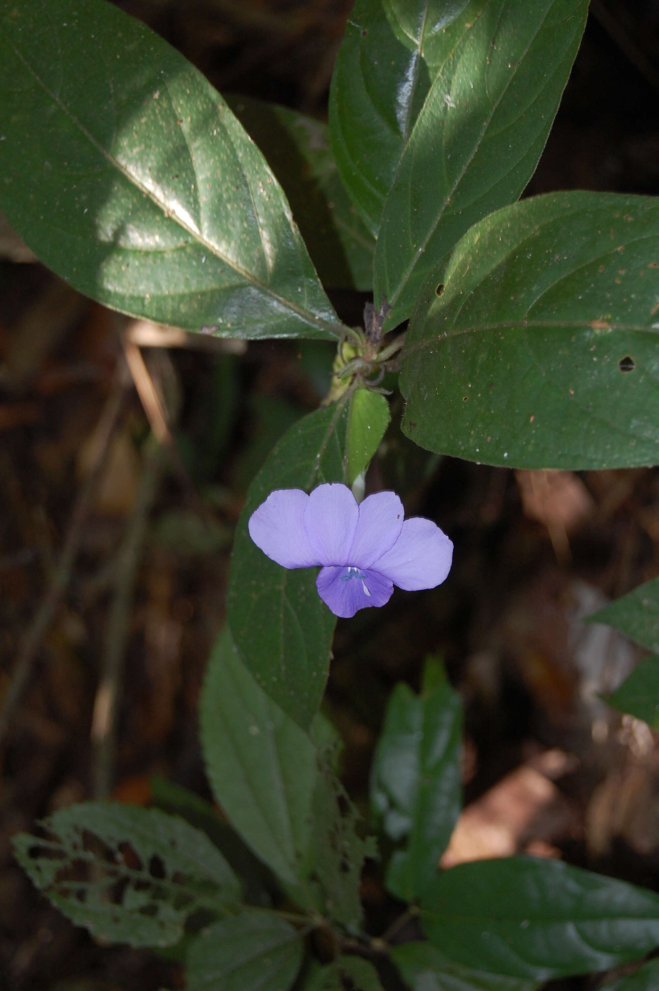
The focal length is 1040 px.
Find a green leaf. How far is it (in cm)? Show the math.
Pixel: (283, 594)
Endpoints: (283, 710), (307, 415)
Apparent size = √((307 - 283)² + (710 - 415)²) = 296 px
Physical size ≈ 6.1 cm
Depth = focal length × physical size / apparent size = 1040 × 6.1 / 296 = 21.4 cm
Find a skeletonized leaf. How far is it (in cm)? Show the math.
Pixel: (128, 871)
Endpoints: (15, 847), (239, 895)
Apparent size = √((239 - 15)² + (895 - 847)²) = 229 px
Physical size ≈ 6.4 cm
Depth = focal length × physical size / apparent size = 1040 × 6.4 / 229 = 29.1 cm
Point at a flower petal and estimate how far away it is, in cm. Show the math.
Pixel: (331, 522)
Endpoints: (331, 484), (331, 564)
Apparent size = 564 - 484 = 80 px
Physical size ≈ 1.5 cm
Depth = focal length × physical size / apparent size = 1040 × 1.5 / 80 = 19.5 cm
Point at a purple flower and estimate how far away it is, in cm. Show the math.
Pixel: (351, 543)
Endpoints: (250, 517), (448, 569)
Apparent size = √((448 - 250)² + (569 - 517)²) = 205 px
Physical size ≈ 3.9 cm
Depth = focal length × physical size / apparent size = 1040 × 3.9 / 205 = 19.8 cm
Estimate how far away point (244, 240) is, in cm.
21.7
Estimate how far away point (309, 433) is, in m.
0.214
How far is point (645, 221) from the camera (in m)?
0.172
